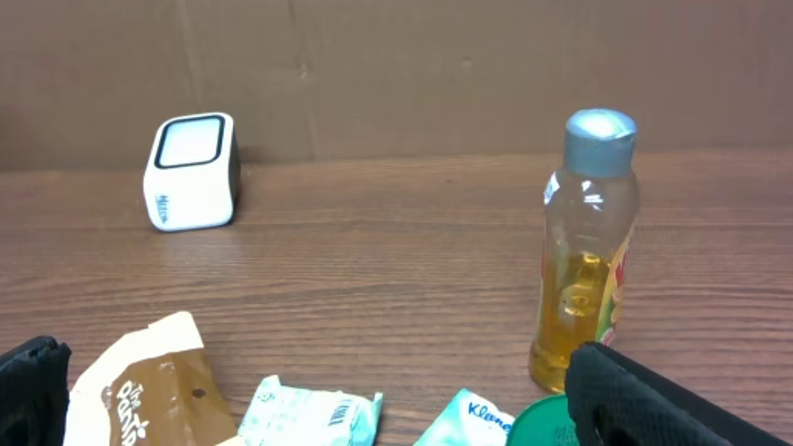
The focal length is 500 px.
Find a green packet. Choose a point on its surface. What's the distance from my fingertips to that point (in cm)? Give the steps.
Where the fingertips would meet: pixel (327, 365), depth ≈ 9.5 cm
Green packet: pixel (304, 425), depth ≈ 27.1 cm
Forward = object depth − fingertip depth = 27.1 − 9.5 = 17.6 cm
Right of the fingertips ≈ -1.3 cm
Down from the fingertips ≈ 9.8 cm
Total distance = √(forward² + right² + down²) = √(17.6² + (-1.3)² + 9.8²) = 20.2 cm
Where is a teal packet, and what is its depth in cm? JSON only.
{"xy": [465, 437], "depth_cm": 24.6}
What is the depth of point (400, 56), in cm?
57.6
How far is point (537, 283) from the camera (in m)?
0.39
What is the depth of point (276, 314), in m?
0.39
